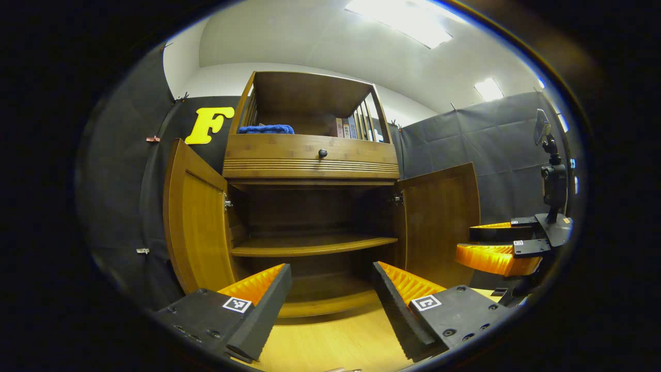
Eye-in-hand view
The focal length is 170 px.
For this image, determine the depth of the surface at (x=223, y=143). 77.8 cm from the camera.
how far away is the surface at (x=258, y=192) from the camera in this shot Somewhere near 76.0 cm.
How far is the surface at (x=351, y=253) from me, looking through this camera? 85.9 cm from the camera.
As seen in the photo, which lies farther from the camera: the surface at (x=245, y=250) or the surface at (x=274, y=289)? Farther: the surface at (x=245, y=250)
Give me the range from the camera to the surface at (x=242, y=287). The depth is 8.6 cm.
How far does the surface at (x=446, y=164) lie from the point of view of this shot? The depth is 105.1 cm.
